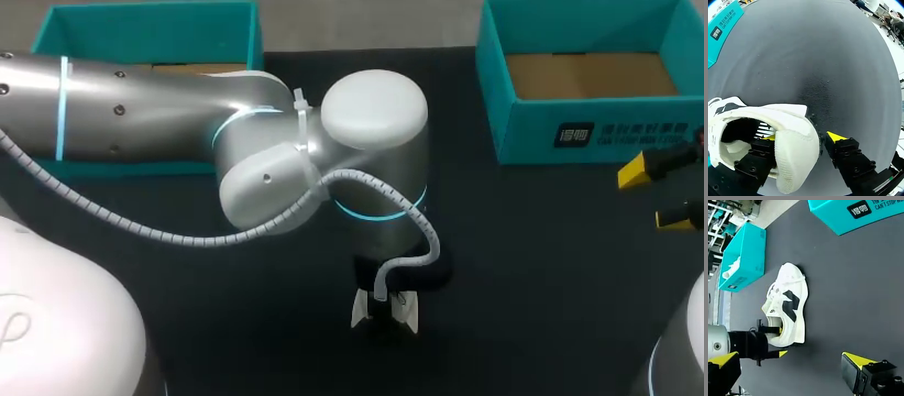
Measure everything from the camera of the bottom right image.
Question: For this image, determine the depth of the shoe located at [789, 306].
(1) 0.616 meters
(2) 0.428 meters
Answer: 2

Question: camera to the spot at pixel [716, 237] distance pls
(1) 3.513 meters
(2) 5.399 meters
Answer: 1

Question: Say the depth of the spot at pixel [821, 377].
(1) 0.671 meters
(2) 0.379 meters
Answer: 2

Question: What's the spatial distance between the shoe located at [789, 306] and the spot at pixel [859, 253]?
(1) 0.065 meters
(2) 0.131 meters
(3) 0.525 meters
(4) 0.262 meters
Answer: 4

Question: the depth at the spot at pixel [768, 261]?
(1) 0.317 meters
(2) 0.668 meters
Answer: 2

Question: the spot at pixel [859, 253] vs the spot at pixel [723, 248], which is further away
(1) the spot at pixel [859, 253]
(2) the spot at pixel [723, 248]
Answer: 2

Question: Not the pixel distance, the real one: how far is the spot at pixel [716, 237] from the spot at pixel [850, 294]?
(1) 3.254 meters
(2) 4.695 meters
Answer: 2

